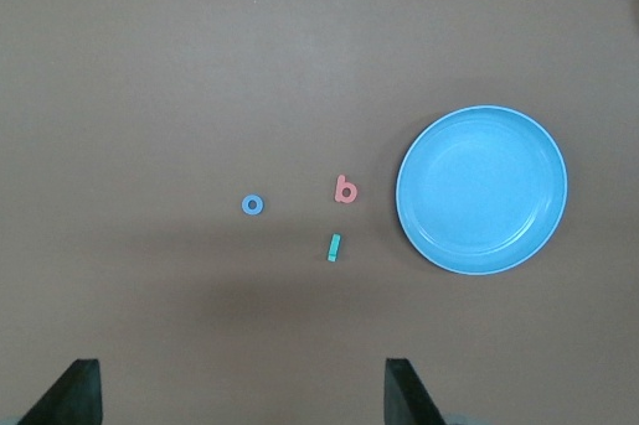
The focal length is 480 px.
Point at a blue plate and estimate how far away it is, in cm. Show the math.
Position in the image: (482, 181)
Opposite edges: (396, 190), (566, 190)
Span in the image = 566 - 396 = 170 px
Real span ≈ 19.8 cm
Depth = focal length × real span / span in the image = 480 × 19.8 / 170 = 55.9 cm
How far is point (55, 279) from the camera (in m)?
0.602
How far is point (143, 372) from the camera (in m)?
0.615
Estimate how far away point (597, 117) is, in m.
0.562
